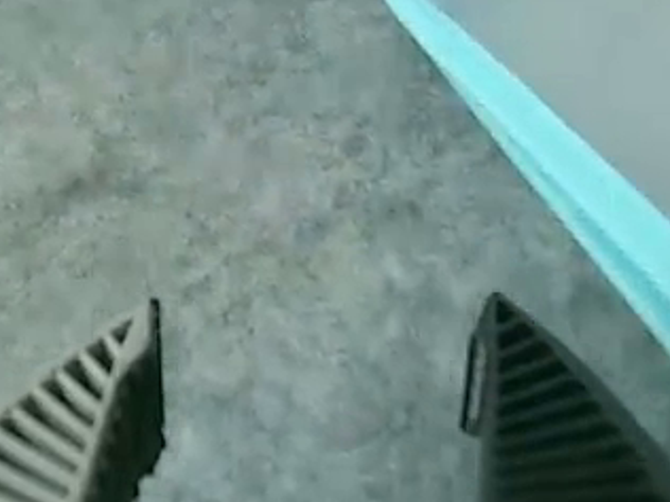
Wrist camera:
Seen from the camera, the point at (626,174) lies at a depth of 8 in.
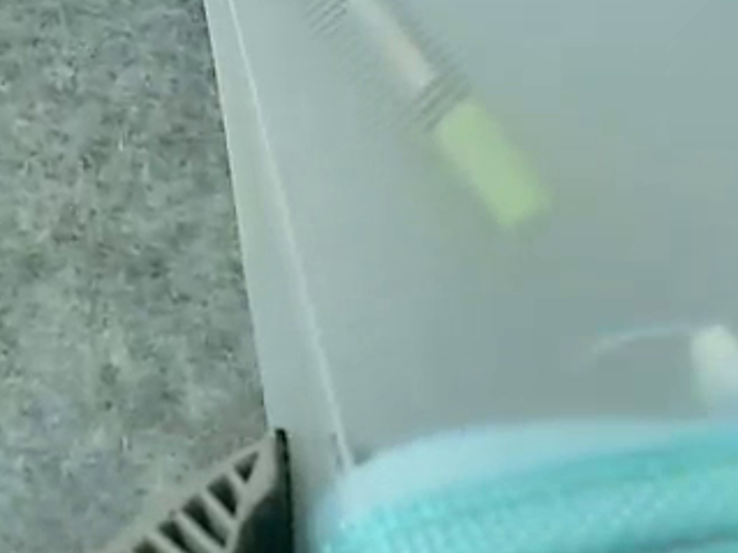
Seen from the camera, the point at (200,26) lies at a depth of 8 in.
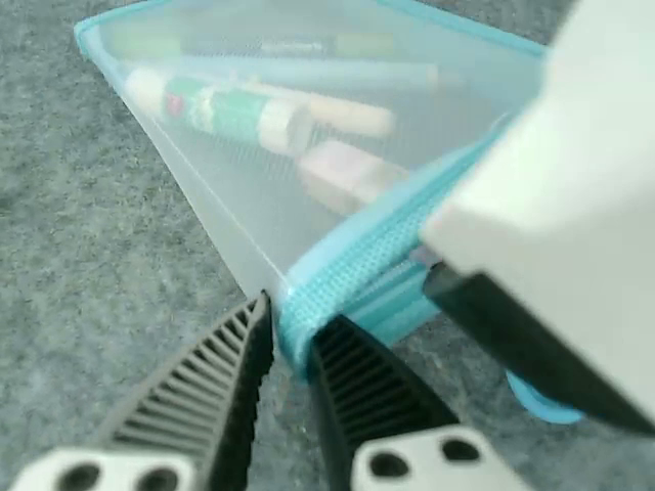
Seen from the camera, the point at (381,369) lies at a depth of 3 in.
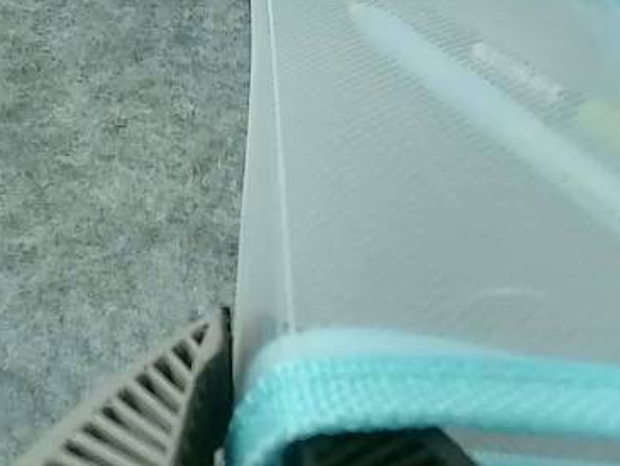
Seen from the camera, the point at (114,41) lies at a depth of 9 in.
